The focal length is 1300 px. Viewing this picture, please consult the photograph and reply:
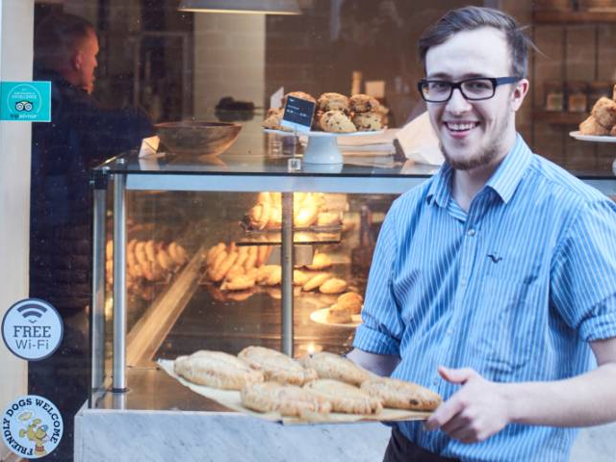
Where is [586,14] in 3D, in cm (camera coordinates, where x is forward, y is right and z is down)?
(389, 83, -64)

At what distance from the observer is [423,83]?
7.66 feet

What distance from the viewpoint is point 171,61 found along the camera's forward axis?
3.70m

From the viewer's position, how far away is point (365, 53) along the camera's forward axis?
12.5 feet

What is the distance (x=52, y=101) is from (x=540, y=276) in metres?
1.75

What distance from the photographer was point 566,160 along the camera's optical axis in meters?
3.65

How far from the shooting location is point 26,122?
3533 mm

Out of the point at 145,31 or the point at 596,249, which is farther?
the point at 145,31

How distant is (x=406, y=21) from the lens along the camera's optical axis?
3813 mm

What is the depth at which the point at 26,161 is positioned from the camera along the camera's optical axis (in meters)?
3.55

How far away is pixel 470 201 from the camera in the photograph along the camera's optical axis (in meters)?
2.34

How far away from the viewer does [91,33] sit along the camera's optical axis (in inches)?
142

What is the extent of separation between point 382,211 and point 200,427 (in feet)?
2.63

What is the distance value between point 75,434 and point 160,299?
0.45 metres

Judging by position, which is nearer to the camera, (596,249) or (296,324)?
(596,249)

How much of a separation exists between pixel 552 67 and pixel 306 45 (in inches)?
31.1

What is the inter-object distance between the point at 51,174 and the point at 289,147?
684 millimetres

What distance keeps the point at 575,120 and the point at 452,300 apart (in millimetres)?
1636

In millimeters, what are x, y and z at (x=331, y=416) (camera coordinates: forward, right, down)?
(2188, 40, 311)

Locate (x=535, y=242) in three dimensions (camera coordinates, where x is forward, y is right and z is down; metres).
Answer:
(2.26, 0.39, 0.02)

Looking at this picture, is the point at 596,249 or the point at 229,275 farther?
the point at 229,275
